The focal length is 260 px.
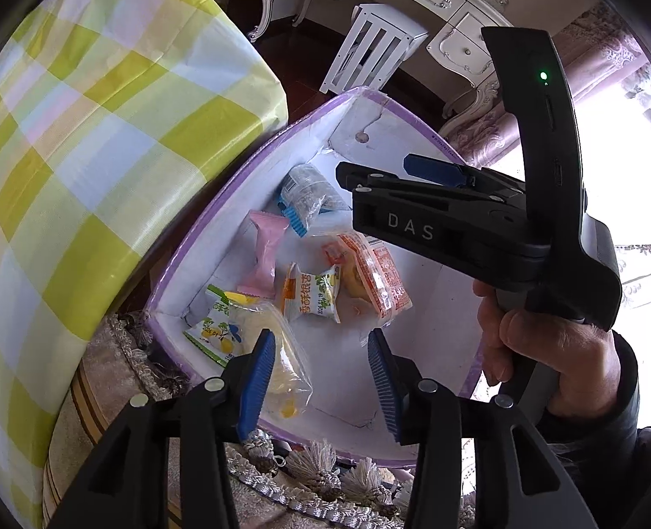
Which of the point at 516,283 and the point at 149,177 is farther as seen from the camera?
the point at 149,177

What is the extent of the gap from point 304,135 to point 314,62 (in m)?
1.312

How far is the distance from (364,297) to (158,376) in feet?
0.684

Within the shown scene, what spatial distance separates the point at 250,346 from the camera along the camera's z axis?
194mm

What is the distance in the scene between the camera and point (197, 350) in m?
0.180

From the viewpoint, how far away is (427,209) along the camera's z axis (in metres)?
0.092

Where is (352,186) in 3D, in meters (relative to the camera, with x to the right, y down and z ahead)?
(0.017, -0.048, 0.157)

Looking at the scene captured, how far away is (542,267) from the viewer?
69 millimetres

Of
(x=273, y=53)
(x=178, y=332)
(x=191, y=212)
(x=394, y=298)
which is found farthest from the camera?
(x=273, y=53)

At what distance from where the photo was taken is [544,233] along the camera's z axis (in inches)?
2.77

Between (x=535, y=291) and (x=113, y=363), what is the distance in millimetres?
209

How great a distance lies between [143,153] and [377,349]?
0.533 ft

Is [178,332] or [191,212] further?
[178,332]

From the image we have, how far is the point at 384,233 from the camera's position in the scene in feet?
0.362

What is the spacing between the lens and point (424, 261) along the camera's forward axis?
1.135ft

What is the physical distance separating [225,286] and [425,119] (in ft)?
4.981

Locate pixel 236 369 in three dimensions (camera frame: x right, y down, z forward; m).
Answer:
(-0.031, 0.037, 0.082)

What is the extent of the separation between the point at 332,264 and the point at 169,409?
0.234 m

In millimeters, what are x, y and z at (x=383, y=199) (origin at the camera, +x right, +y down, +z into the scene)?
(24, -27, 104)

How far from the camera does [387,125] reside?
0.277 meters

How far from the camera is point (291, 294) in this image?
0.248 metres

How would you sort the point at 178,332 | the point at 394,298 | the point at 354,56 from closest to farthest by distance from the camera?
the point at 178,332 < the point at 394,298 < the point at 354,56

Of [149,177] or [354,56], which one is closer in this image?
[149,177]
